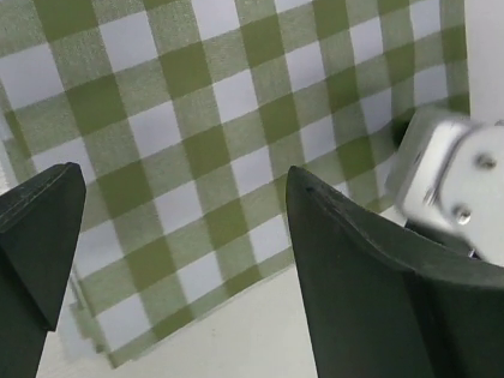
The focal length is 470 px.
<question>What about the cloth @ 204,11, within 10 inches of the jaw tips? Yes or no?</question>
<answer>Yes.</answer>
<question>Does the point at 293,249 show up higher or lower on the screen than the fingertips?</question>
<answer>Lower.</answer>
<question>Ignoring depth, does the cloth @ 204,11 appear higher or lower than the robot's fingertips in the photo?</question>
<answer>Higher.</answer>
